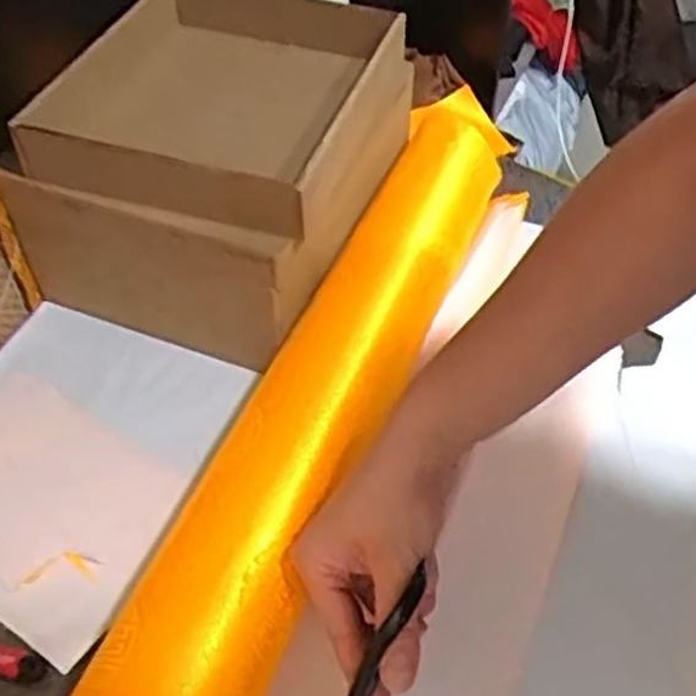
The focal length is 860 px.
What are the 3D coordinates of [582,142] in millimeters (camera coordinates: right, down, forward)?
(438, -383, 1586)

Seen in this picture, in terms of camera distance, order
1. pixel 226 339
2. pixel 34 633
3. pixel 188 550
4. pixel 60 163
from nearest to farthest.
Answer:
pixel 188 550
pixel 34 633
pixel 60 163
pixel 226 339

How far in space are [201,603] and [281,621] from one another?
0.150 ft

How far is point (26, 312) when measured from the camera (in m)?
0.671

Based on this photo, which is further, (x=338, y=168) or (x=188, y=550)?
(x=338, y=168)

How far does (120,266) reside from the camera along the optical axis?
59.2 cm

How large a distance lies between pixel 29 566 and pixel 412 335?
0.286 metres

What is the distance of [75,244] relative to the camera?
60.0 cm

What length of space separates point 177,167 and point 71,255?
13.2 cm

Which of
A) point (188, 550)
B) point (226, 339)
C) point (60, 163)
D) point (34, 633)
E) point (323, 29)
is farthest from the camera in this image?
point (323, 29)

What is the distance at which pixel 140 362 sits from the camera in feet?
2.111

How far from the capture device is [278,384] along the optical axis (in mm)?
539

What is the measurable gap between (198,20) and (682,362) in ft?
1.528

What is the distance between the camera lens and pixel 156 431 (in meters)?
0.599

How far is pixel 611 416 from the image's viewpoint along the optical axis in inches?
23.81

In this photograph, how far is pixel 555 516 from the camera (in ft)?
1.759

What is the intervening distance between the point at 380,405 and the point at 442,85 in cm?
77.1

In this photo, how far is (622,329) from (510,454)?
6.12 inches

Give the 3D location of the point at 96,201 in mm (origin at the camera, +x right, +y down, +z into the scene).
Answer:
(-164, -96, 568)

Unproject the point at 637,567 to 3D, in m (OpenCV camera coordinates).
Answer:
(0.178, 0.135, 0.518)

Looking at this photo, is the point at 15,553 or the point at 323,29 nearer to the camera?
the point at 15,553

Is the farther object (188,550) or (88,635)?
(88,635)

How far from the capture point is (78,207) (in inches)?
22.67
